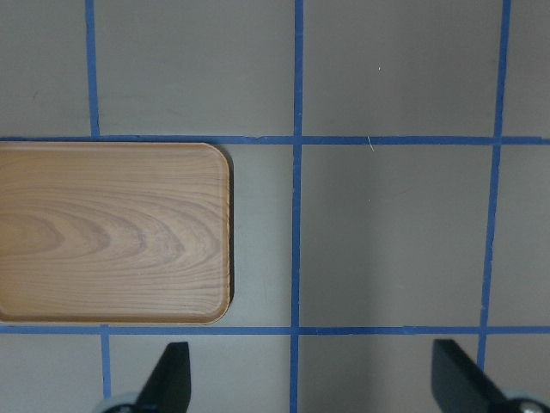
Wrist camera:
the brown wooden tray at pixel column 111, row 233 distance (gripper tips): 39.8 cm
